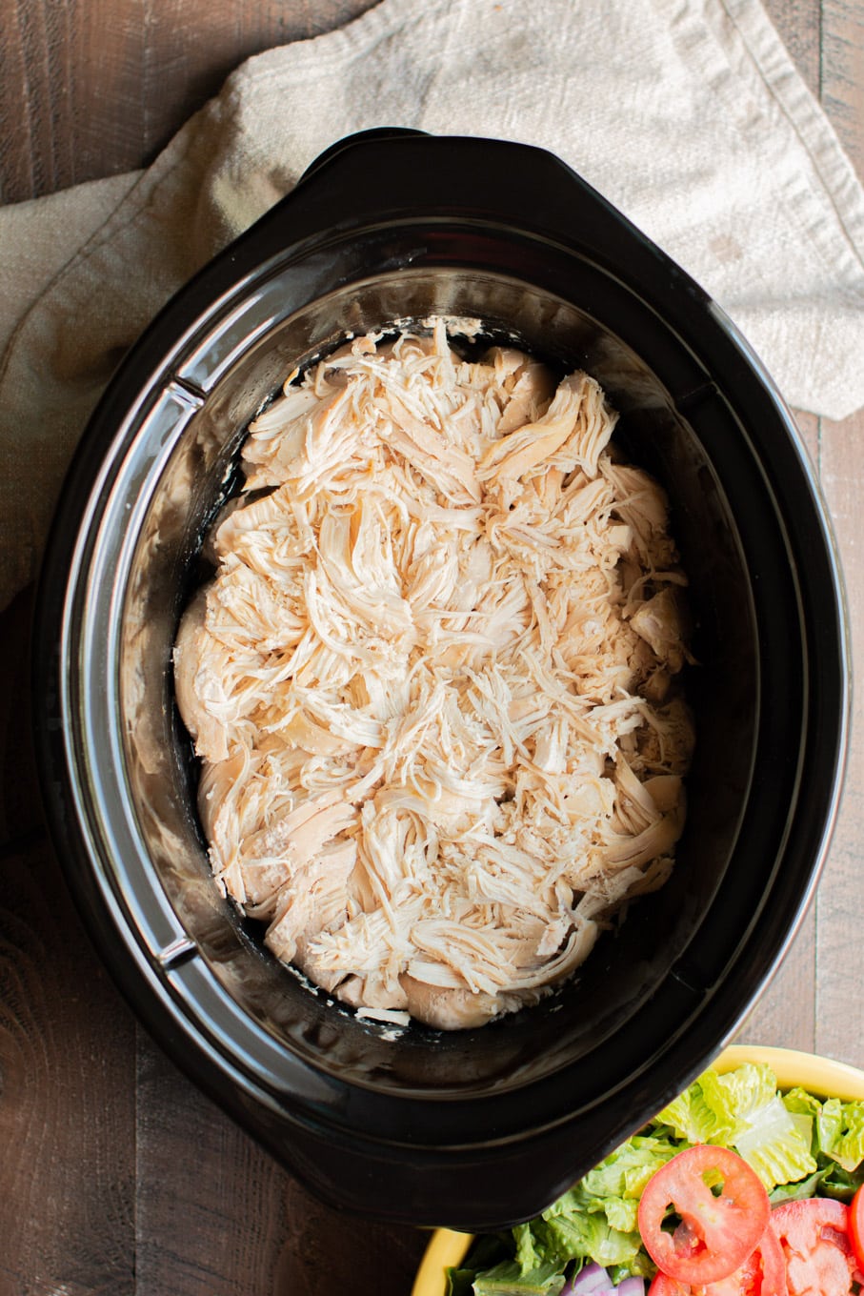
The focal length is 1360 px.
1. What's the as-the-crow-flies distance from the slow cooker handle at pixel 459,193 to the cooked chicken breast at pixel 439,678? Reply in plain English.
From the slow cooker handle at pixel 459,193 to the cooked chicken breast at pixel 439,678 it is 0.165 m.
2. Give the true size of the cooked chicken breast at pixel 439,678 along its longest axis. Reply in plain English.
The longest measurement of the cooked chicken breast at pixel 439,678 is around 0.252 m.
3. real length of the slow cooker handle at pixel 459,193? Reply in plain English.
The longest side of the slow cooker handle at pixel 459,193 is approximately 0.134 m.
